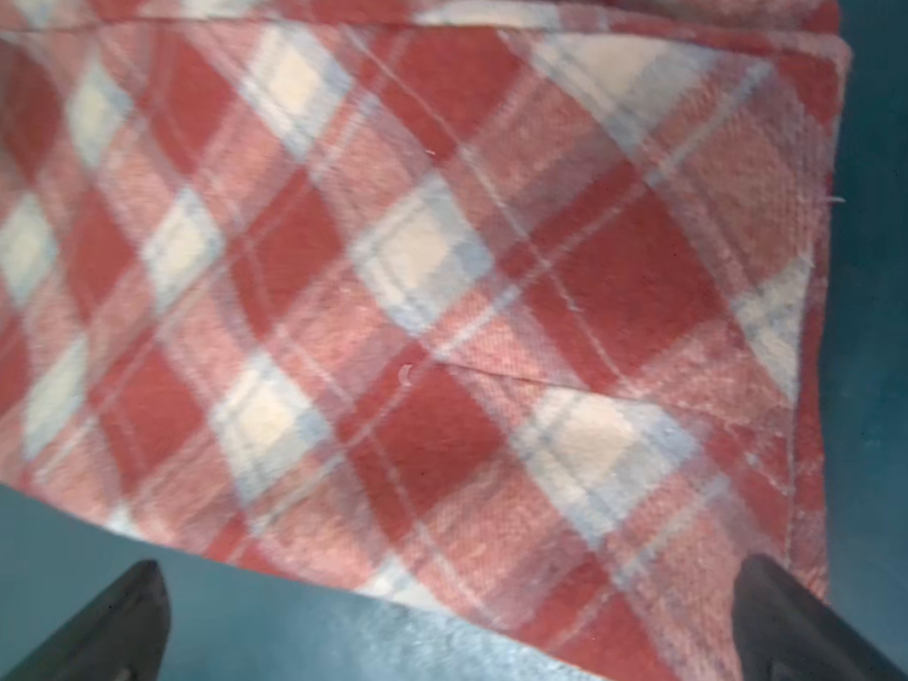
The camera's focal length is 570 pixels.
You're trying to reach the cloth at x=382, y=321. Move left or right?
Left

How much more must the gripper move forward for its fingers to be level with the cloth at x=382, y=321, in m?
0.118 meters

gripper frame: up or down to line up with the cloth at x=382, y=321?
Down

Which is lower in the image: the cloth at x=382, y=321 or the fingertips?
The fingertips

